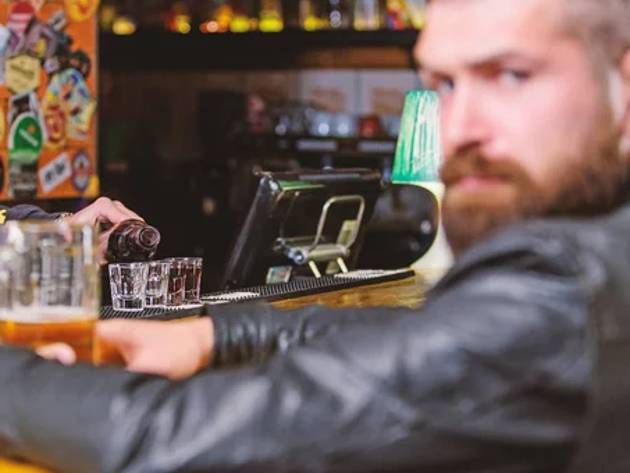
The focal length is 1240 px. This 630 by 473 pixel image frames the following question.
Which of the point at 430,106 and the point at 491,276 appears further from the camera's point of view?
the point at 430,106

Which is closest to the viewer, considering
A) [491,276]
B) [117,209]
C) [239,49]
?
[491,276]

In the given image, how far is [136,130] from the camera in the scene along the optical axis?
7293 millimetres

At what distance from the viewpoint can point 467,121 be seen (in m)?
1.15

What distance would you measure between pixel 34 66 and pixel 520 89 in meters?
3.60

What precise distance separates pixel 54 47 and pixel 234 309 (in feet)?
10.6

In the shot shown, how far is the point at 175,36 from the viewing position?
6606 millimetres

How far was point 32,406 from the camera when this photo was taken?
1103 millimetres

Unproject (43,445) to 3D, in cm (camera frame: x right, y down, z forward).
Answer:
(-24, 19, 110)

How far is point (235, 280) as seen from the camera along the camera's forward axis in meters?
2.90

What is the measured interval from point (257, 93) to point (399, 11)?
4.04ft

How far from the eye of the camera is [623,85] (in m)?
1.19

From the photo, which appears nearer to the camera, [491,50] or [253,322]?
[491,50]

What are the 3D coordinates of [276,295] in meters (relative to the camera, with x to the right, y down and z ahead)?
(-0.08, 0.12, 2.57)

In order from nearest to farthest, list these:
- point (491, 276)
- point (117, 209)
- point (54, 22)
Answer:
point (491, 276) → point (117, 209) → point (54, 22)

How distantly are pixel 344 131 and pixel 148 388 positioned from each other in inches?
228

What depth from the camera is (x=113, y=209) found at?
2659 mm

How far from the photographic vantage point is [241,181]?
258 inches

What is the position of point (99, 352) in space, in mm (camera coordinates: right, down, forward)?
(-252, 136, 1447)

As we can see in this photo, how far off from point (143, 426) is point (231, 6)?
5.87m

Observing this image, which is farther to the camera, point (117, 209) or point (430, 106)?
point (430, 106)

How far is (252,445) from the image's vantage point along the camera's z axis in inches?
39.7

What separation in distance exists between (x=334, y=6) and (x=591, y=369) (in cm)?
570
